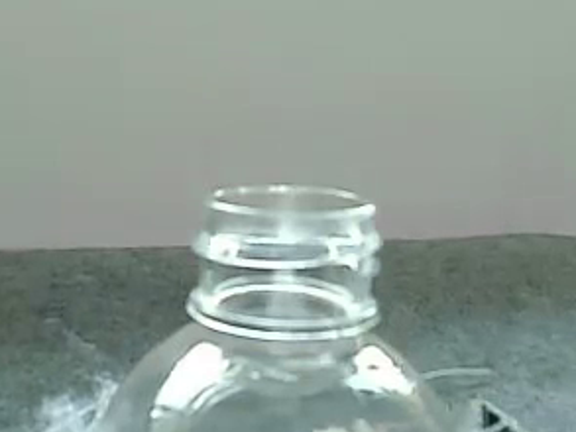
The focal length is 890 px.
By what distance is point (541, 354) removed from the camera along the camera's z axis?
47.5cm

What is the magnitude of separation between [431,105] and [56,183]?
0.736ft

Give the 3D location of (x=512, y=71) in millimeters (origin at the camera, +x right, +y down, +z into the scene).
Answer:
(129, -83, 557)

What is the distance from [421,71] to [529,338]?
160 millimetres

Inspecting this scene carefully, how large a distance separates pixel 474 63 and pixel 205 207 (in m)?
0.175

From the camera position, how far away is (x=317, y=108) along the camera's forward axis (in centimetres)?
51.1

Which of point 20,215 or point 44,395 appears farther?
point 20,215

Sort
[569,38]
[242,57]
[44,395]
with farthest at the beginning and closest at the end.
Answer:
[569,38] > [242,57] > [44,395]

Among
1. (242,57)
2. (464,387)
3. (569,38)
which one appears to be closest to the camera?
(464,387)

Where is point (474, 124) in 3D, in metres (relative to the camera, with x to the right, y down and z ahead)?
(0.110, -0.054, 0.563)

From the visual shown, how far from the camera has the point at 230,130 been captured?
0.493m

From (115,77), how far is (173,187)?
0.073 metres

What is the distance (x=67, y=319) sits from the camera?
0.412 meters

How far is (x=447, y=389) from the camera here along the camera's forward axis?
42.6 centimetres

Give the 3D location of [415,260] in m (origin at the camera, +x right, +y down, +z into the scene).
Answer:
(0.075, 0.027, 0.548)

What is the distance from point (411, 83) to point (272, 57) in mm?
91

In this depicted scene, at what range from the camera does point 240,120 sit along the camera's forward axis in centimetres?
49.3

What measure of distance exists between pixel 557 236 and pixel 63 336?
36.7 cm

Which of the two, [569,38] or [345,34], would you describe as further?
[569,38]

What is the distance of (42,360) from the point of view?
14.88 inches

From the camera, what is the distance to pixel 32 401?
1.145 ft

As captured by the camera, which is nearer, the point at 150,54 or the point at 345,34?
the point at 150,54

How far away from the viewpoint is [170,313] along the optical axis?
17.21 inches
